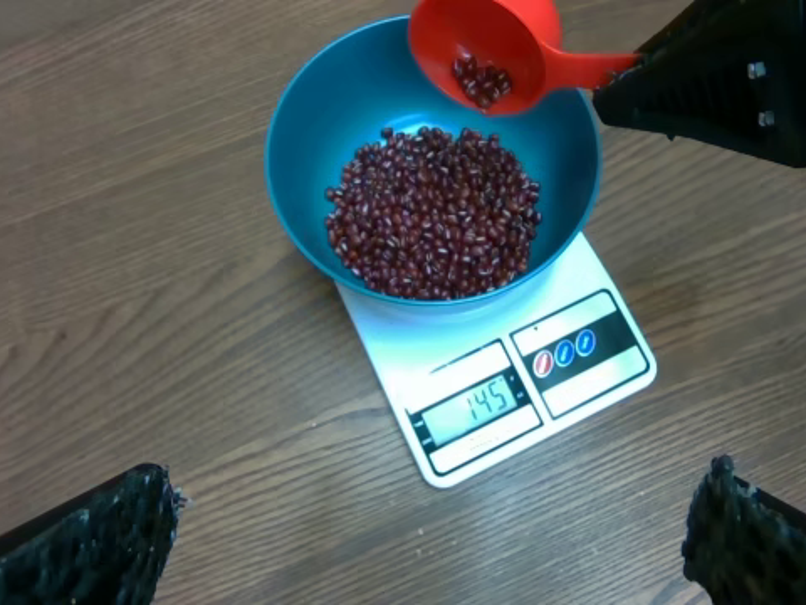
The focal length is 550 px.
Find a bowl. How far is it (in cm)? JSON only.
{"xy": [358, 91], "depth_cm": 32.0}
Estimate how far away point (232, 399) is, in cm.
33.5
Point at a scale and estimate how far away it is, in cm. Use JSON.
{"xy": [499, 368], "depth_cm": 32.0}
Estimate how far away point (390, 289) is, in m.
0.295
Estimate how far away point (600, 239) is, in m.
0.369
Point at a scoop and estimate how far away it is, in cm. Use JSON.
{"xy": [496, 31], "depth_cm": 21.9}
